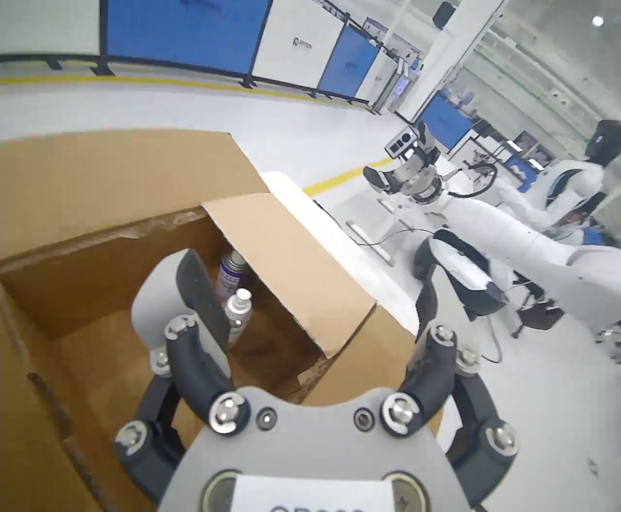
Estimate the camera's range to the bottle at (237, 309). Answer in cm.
Roughly 26.2 centimeters from the viewpoint.
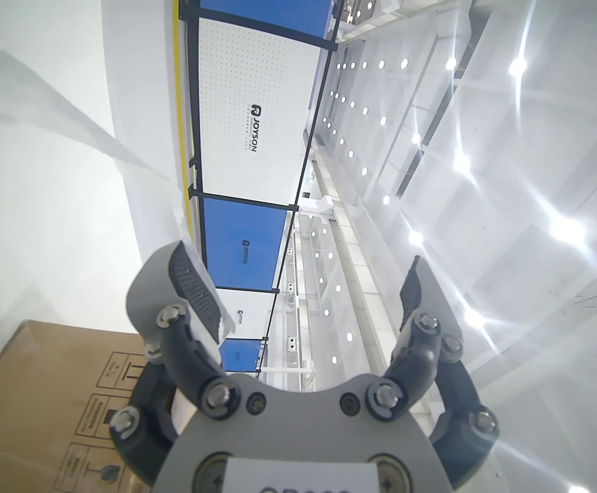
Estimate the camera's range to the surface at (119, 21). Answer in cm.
Roughly 97.3 centimeters from the viewpoint.
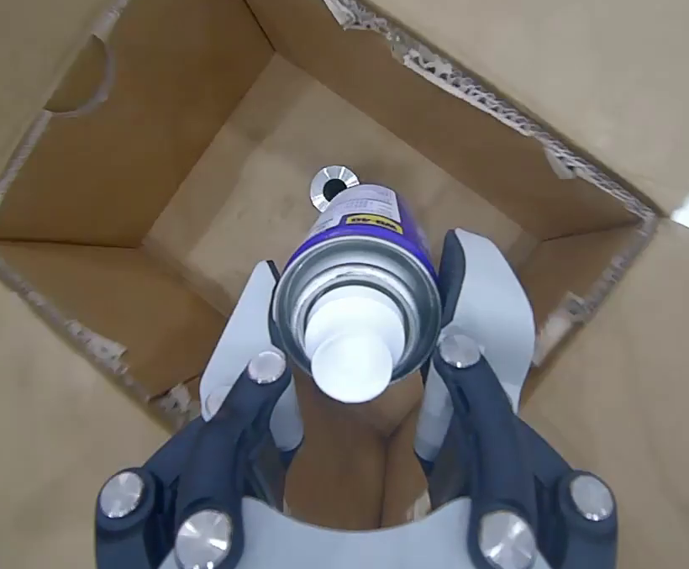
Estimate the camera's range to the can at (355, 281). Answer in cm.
Roughly 10.0 centimeters from the viewpoint.
